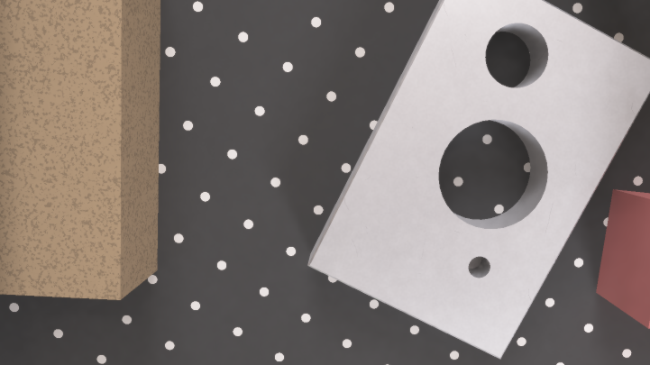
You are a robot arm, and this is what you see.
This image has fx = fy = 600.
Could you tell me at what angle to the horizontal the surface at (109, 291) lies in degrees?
Approximately 0°
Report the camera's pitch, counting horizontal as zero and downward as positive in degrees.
Approximately 84°
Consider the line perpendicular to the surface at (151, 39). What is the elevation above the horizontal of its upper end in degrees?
Approximately 0°
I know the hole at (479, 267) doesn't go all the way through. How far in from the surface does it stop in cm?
Approximately 1.1 centimetres
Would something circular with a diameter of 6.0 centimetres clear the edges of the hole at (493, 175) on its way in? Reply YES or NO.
NO
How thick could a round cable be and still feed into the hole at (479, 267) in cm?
Approximately 0.6 centimetres
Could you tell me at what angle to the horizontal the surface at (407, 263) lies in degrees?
Approximately 0°
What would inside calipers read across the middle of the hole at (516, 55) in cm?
Approximately 1.7 centimetres
